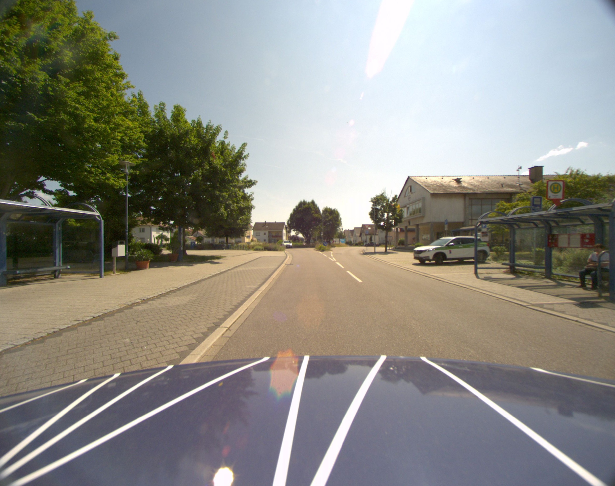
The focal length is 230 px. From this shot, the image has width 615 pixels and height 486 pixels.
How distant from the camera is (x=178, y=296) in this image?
6.61 meters

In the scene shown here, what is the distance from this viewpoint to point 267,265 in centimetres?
1434

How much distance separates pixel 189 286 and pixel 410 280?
8.39m

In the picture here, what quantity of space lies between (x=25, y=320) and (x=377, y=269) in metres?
12.4

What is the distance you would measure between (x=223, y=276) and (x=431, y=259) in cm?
1152

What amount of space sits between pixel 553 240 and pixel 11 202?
19175 mm

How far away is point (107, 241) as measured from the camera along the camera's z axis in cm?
1580

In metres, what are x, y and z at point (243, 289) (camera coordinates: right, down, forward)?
(-2.17, 1.57, 7.65)

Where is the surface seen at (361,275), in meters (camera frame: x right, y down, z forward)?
(2.46, 1.48, 10.35)

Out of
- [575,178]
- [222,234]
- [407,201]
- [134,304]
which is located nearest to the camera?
[134,304]

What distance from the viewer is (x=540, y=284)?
771 cm

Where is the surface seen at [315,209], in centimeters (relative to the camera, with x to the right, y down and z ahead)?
(176, -741, 5061)

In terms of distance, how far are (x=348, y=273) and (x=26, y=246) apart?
1729 cm

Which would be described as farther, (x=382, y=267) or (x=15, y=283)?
(x=382, y=267)

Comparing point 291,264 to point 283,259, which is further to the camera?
point 283,259

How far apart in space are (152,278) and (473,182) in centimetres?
3775

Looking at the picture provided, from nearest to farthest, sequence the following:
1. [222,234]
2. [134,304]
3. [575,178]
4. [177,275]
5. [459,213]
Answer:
1. [134,304]
2. [177,275]
3. [575,178]
4. [459,213]
5. [222,234]

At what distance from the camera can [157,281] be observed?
8427 millimetres

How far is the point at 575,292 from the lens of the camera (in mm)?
6582

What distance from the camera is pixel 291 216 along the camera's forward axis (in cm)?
5232

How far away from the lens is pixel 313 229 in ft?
175

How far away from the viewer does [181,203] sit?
41.4ft

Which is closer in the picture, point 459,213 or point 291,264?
point 291,264
